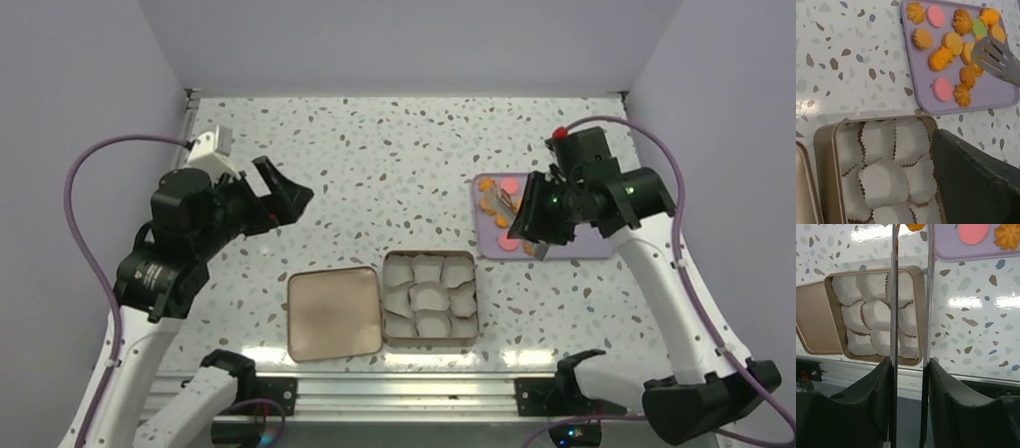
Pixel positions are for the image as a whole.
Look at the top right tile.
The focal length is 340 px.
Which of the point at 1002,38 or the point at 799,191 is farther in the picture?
the point at 1002,38

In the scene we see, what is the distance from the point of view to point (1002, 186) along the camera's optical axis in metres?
0.09

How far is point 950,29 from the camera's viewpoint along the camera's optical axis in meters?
0.69

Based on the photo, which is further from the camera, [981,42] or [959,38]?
[959,38]

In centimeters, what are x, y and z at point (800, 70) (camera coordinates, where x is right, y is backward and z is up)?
(-14.9, -45.9, 5.7)

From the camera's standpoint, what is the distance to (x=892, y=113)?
55.9 cm

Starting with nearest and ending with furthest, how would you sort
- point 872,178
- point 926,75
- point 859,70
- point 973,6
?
point 872,178 < point 859,70 < point 926,75 < point 973,6

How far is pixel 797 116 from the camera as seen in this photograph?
0.45 metres

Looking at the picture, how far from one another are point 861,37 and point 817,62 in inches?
3.81

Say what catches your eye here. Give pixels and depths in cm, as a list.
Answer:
- spatula (994,60): 48.2 cm
- cookies (953,43): 66.7 cm

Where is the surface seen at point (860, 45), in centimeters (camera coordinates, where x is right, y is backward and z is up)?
(-7.6, -53.6, 10.7)

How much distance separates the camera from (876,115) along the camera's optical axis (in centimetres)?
53.6

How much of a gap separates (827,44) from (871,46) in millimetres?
84

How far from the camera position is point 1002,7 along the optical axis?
2.747ft

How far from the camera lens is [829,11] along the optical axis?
0.51 m

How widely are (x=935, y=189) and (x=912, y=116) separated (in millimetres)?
122

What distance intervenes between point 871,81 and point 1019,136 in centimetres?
39.4

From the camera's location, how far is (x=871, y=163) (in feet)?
1.60
